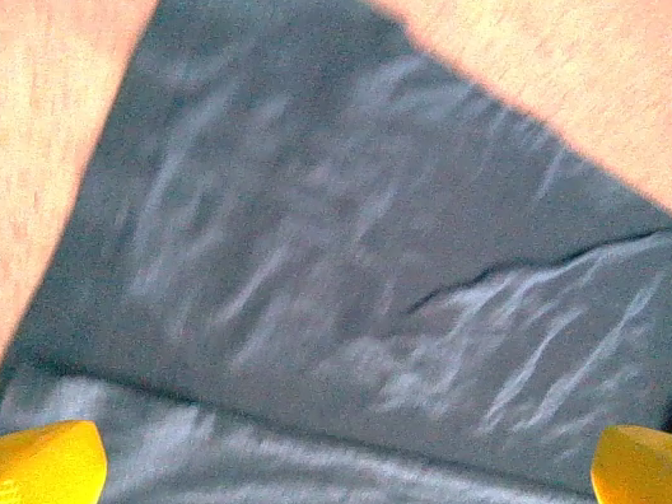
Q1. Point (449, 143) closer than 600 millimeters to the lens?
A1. yes

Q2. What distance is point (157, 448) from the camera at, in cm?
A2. approximately 23.4 centimeters

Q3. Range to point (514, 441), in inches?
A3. approximately 12.4 inches

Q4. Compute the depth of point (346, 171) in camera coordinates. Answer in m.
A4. approximately 0.260 meters

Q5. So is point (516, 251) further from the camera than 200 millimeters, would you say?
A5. yes

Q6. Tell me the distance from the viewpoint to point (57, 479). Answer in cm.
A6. approximately 8.0 centimeters

